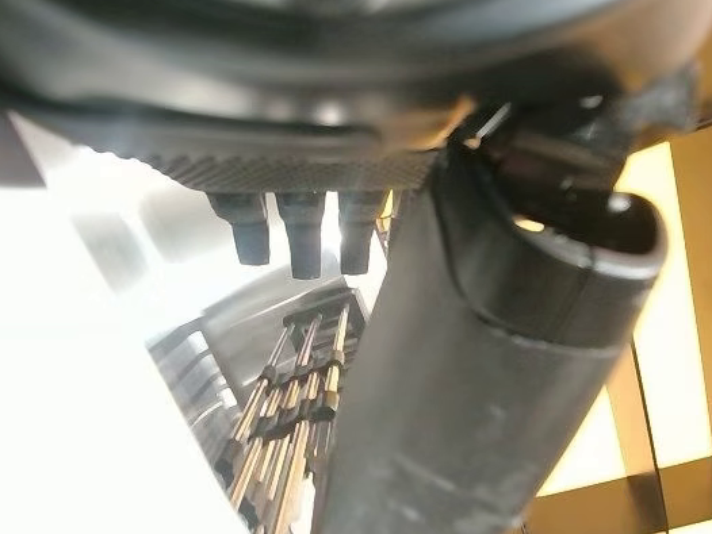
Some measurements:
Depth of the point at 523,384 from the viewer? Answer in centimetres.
It's about 5.0 centimetres away.
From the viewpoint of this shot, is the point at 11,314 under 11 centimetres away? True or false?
True.
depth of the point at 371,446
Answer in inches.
Estimated at 2.5 inches.
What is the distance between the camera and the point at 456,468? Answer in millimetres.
Roughly 58 millimetres.
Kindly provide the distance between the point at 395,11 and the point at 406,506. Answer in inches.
Just about 2.7 inches.
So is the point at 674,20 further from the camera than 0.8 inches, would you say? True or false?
True.
